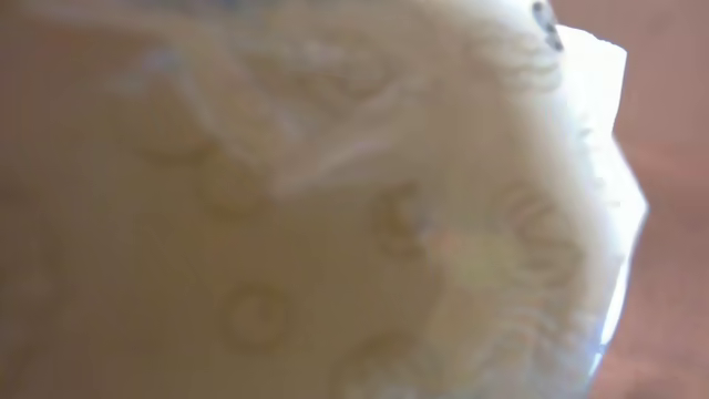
**Is the camera closer to the point at (664, 145) than to the point at (633, 70)?**
no

**need distance the point at (626, 151) to the point at (639, 90)
Tell me briefly.**
5.0 in

**Need the closer of the point at (639, 90) and the point at (626, 151) to the camera. Tell me briefly.**
The closer one is the point at (639, 90).

**In this picture, how far from the camera is the point at (670, 273)? Tell me briefly.**
I'd estimate 23.5 in.

**Could you work out the distance between the point at (670, 273) and the point at (658, 326)? Tell me briefly.**
Close to 3.7 in.

**How far is the point at (658, 326) from me, looking through this camera? Tell me briefly.**
The point at (658, 326) sits about 22.5 in away.

**If I drew a straight line from the point at (682, 284) to the point at (664, 145), how long would it be? Tell me briefly.**
~9.6 in

